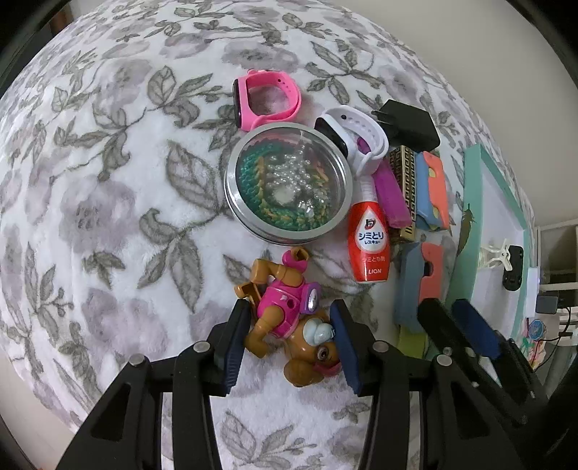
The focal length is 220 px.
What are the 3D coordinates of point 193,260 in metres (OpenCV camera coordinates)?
(-0.056, 0.007, 0.122)

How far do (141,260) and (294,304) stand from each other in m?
0.095

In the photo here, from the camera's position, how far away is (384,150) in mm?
124

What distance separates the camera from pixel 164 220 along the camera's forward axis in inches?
4.72

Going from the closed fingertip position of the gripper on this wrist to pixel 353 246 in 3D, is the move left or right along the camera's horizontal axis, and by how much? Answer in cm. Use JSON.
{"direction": "right", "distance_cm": 4.2}

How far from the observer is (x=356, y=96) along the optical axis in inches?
6.65

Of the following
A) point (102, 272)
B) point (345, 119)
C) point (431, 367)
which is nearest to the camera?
point (431, 367)

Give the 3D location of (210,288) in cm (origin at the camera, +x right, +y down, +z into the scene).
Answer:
(-4.6, 2.3, 12.4)

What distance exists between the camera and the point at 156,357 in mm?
109

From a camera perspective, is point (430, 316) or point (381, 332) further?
point (381, 332)

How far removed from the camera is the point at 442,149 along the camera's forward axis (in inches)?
7.68

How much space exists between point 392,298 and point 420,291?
0.023 meters

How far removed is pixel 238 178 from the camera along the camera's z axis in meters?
0.103

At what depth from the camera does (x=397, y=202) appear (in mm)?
136

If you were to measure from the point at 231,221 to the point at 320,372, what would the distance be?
0.099 m

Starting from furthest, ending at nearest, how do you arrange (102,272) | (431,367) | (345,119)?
(345,119), (102,272), (431,367)

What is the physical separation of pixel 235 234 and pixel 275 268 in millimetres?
34

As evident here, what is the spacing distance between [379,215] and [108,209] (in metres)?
0.180

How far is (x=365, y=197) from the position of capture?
137 mm

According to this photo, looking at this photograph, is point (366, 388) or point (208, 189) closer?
point (366, 388)

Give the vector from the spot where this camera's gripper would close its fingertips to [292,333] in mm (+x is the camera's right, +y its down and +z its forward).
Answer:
(2, 7, -25)

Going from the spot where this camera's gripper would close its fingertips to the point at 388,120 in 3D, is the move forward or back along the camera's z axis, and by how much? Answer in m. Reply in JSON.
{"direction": "forward", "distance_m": 0.026}

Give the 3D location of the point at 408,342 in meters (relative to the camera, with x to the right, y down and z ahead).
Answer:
(0.092, 0.071, 0.141)

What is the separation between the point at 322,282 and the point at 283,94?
149 millimetres

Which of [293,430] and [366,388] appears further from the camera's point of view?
[293,430]

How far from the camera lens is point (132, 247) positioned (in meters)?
0.113

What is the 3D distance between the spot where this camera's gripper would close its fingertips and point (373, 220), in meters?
0.076
